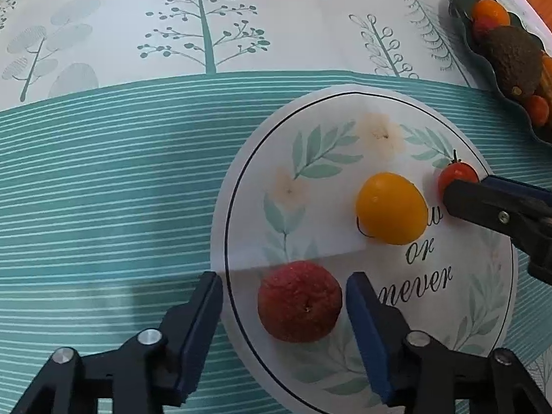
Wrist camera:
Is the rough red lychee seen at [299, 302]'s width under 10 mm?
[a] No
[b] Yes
a
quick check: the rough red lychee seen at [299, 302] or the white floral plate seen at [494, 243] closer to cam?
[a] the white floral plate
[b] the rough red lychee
b
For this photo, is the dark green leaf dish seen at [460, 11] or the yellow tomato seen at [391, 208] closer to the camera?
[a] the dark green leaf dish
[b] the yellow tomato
b
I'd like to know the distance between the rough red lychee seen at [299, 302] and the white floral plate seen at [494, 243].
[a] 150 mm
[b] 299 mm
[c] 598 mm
a
